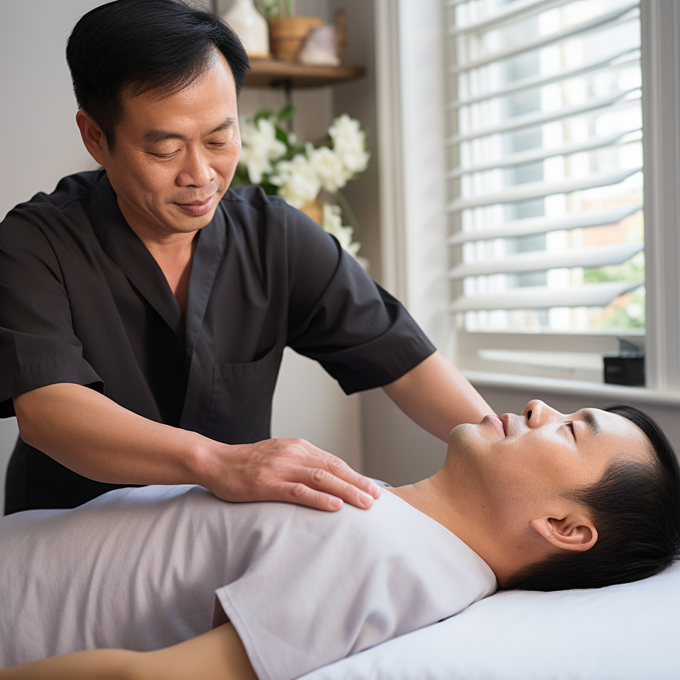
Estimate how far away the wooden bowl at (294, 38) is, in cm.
235.2
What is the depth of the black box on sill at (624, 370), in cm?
181.9
